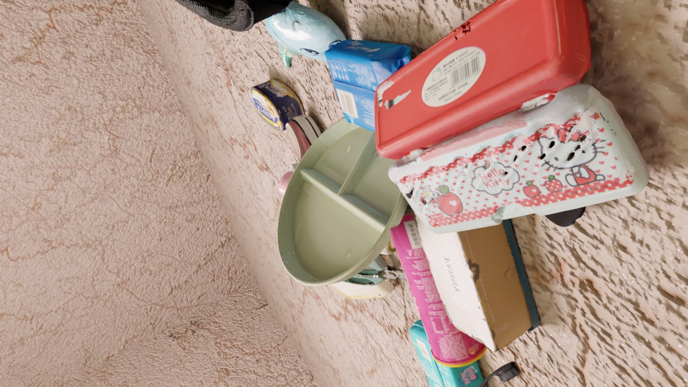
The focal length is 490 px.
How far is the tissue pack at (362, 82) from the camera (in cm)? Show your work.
Edge pixels: (370, 40), (370, 130)
Actual size across the line of sight ≈ 9.6 cm
Size in the image = 130 − 40 = 90 px
Depth = focal length × actual size ÷ size in the image = 490 × 9.6 ÷ 90 = 52.3 cm
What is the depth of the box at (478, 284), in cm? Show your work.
Edge pixels: (417, 218), (538, 324)
Actual size across the line of sight ≈ 16.7 cm
Size in the image = √((538 − 417)² + (324 − 218)²) = 161 px
Depth = focal length × actual size ÷ size in the image = 490 × 16.7 ÷ 161 = 50.8 cm
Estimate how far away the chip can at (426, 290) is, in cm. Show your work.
Edge pixels: (391, 228), (466, 364)
Actual size across the line of sight ≈ 18.7 cm
Size in the image = √((466 − 391)² + (364 − 228)²) = 155 px
Depth = focal length × actual size ÷ size in the image = 490 × 18.7 ÷ 155 = 59.1 cm
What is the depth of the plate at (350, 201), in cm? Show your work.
Edge pixels: (372, 132), (291, 277)
Actual size across the line of sight ≈ 20.2 cm
Size in the image = √((372 − 291)² + (277 − 132)²) = 166 px
Depth = focal length × actual size ÷ size in the image = 490 × 20.2 ÷ 166 = 59.6 cm
